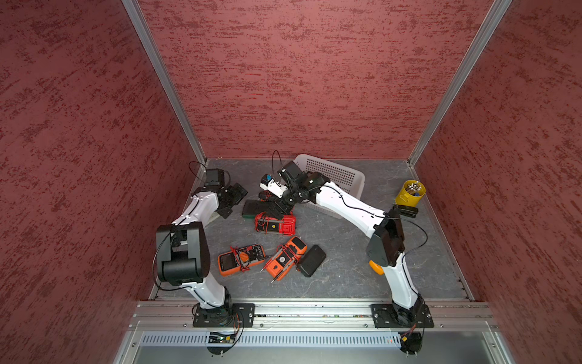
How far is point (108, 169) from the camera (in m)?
0.647
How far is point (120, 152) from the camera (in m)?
0.693
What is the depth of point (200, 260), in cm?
47.1
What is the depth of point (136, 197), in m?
0.763
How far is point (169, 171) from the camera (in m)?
0.961
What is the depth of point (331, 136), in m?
1.150
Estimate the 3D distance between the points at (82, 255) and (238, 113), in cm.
74.9
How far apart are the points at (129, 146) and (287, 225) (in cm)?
61.9
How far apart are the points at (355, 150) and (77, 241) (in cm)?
115.0
